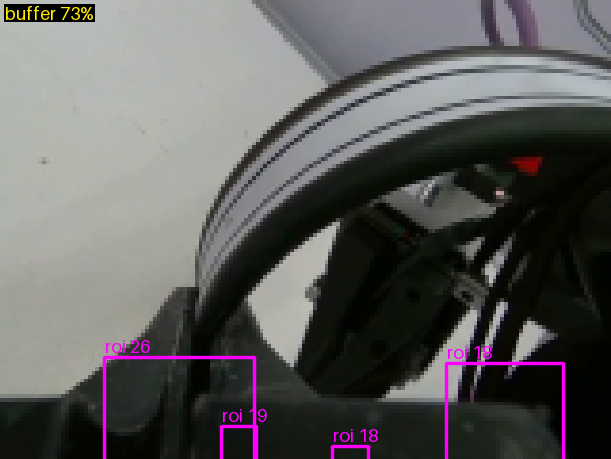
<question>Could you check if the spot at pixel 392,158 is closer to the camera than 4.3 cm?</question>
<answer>no</answer>
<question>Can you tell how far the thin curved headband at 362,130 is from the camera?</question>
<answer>approx. 9.9 cm</answer>
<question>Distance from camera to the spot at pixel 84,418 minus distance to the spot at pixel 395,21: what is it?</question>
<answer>approx. -72.0 cm</answer>
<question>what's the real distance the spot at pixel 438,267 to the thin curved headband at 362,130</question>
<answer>approx. 17.2 cm</answer>
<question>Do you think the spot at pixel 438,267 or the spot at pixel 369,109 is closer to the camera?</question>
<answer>the spot at pixel 369,109</answer>
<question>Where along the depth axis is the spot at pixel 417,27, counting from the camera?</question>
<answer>approx. 74.7 cm</answer>
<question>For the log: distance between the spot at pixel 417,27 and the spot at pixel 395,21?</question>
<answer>approx. 3.1 cm</answer>
